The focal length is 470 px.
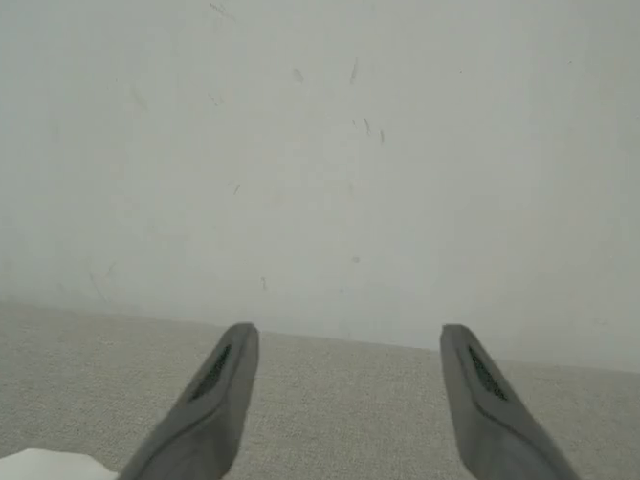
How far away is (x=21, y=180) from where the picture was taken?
2.233ft

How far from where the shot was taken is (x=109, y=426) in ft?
1.107

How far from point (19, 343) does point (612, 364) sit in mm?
670

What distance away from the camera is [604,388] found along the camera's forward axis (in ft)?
1.324

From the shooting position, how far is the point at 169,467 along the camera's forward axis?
0.239ft

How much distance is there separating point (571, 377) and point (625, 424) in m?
0.074

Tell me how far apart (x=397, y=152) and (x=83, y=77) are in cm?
39.2

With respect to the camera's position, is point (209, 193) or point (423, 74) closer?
point (423, 74)

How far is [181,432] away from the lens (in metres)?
0.079

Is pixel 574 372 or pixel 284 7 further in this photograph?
pixel 284 7

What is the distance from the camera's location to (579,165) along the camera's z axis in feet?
1.655

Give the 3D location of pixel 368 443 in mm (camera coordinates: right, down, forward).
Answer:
(34, 144, 321)

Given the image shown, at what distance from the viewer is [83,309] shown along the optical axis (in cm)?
73.3

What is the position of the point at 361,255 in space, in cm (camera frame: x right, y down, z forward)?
(5.2, 2.1, 59.7)

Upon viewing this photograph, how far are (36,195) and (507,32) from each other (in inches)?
25.02

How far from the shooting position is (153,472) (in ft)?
0.234

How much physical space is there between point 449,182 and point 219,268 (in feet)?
1.061

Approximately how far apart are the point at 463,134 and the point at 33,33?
1.725ft

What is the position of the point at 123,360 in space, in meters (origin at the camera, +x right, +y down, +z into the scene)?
(-0.177, 0.110, 0.429)

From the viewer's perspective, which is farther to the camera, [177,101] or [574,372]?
[177,101]

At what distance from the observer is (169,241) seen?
656mm
